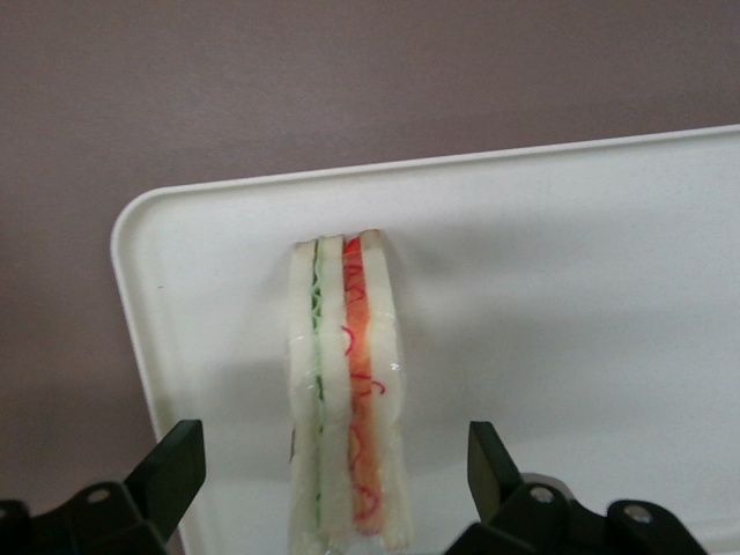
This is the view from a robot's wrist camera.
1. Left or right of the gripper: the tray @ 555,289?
right
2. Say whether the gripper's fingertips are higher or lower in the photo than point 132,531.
higher
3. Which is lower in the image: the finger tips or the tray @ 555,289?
the finger tips
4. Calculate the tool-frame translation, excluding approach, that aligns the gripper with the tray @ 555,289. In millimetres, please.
right 117, up 33
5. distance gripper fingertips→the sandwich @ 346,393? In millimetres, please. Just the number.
27
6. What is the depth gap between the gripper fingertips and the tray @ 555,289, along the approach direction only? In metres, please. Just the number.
0.097
